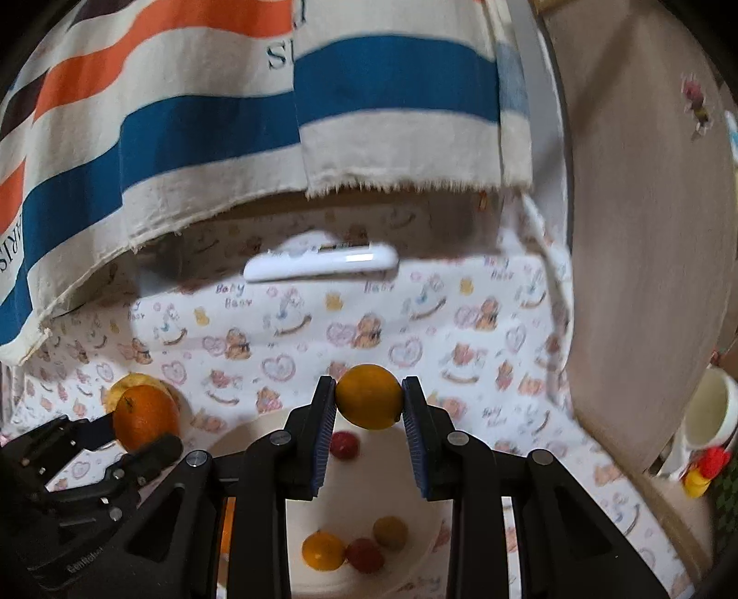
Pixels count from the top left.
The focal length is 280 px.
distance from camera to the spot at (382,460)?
Roughly 21.1 cm.
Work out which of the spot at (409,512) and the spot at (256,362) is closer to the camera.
The spot at (409,512).
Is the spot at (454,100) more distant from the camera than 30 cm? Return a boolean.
False
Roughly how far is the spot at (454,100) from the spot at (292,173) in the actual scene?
Roughly 17.5 cm.
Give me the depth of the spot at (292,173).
Roughly 25.8 cm.
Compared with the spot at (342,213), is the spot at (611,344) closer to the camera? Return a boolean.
True
